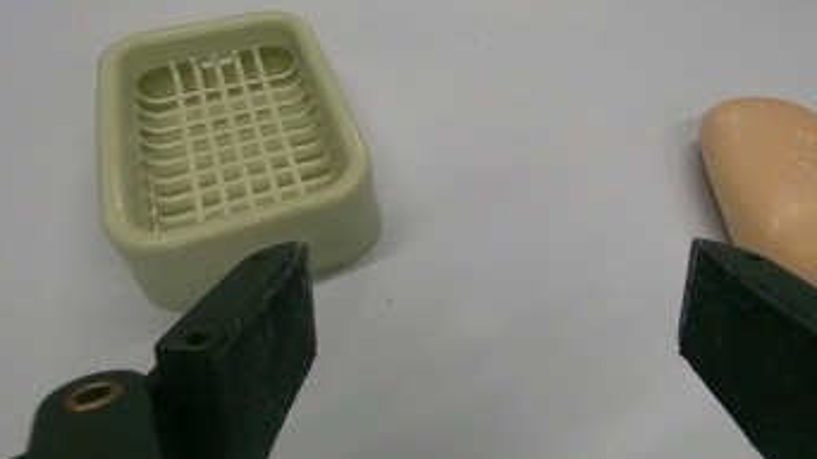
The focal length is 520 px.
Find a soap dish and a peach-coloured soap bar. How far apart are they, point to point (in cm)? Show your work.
Soap dish: at (235, 158), depth: about 19.6 cm
Peach-coloured soap bar: at (801, 206), depth: about 17.4 cm
Difference across the image: about 20.2 cm
Depth difference = 19.6 - 17.4 = 2.2 cm
Straight-line distance = sqrt(difference across the image^2 + depth difference^2) = sqrt(20.2^2 + 2.2^2) = 20.3 cm
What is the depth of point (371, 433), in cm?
14.7
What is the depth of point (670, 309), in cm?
17.5
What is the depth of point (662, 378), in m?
0.160
